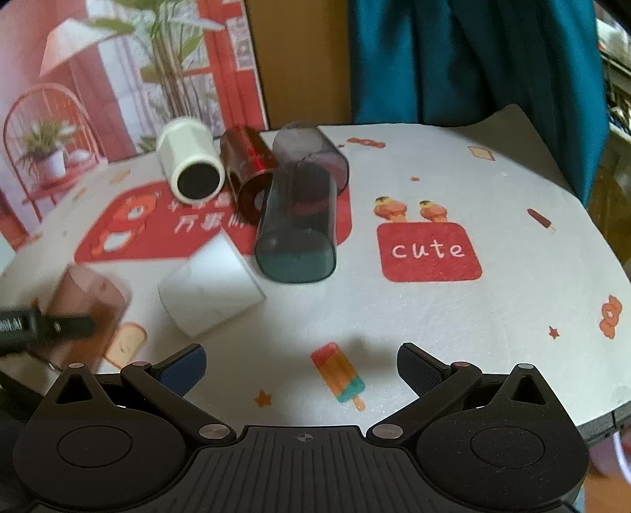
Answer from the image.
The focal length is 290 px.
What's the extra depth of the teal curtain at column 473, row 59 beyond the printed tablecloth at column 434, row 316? 10.8cm
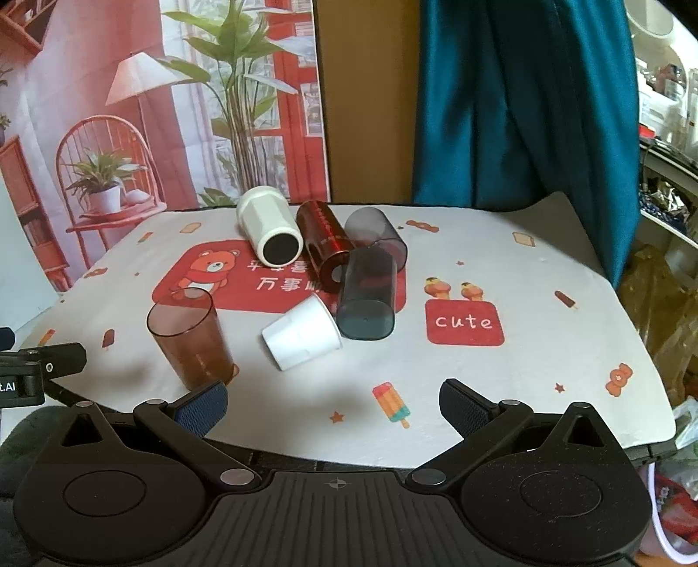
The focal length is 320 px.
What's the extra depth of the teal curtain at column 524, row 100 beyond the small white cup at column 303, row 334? 6.3cm
